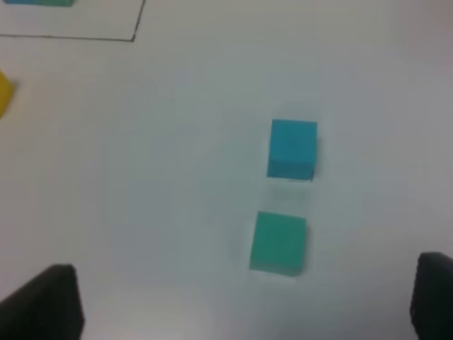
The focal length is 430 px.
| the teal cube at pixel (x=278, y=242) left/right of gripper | right |
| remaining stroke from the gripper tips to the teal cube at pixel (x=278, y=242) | 0.178 metres |
